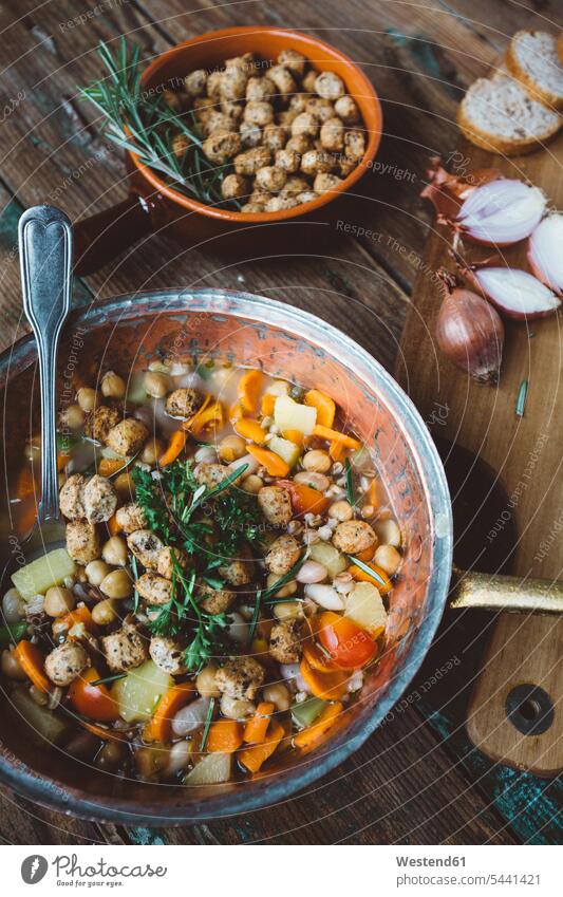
### Let me know whether the pile of croutons at pixel (274, 130) exceeds 0.2 meters in width.
no

### What would you say the width of the diced zucchini at pixel (43, 574) is?
0.015 meters

### what depth is the silver spoon at pixel (48, 330) at
0.518 meters

